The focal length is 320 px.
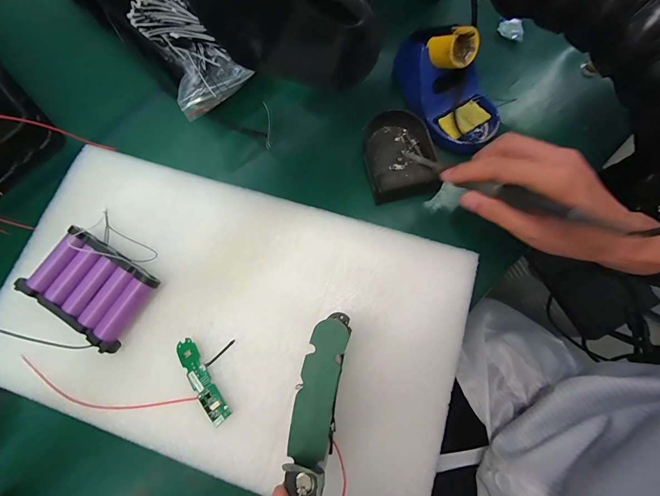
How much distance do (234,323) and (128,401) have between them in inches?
4.59

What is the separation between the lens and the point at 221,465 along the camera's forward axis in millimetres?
272

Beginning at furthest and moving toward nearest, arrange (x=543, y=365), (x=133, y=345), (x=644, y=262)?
(x=543, y=365)
(x=133, y=345)
(x=644, y=262)

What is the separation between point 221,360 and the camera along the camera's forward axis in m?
0.296

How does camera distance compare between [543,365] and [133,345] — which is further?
[543,365]

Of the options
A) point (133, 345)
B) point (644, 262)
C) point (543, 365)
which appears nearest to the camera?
point (644, 262)

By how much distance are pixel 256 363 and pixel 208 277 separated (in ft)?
0.325

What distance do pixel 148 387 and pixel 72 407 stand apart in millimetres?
74

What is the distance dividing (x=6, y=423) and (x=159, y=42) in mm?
469

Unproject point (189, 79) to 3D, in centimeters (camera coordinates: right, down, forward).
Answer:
(-15.4, -18.5, 34.7)

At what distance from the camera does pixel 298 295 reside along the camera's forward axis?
310 mm

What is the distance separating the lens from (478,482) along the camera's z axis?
1.170 ft

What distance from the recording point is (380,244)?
31.7 centimetres

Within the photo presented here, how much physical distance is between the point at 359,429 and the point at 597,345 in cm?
47.9

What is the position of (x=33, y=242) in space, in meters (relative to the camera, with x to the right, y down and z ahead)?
(-0.318, -0.006, 0.339)

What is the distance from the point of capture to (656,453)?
21.4 centimetres

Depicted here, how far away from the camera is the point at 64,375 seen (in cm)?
30.6

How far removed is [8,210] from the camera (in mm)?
369

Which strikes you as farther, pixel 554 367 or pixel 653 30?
pixel 554 367

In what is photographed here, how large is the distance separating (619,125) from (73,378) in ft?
2.119

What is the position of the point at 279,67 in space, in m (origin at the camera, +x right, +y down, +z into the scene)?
(-0.053, -0.190, 0.333)

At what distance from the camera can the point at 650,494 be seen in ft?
0.694
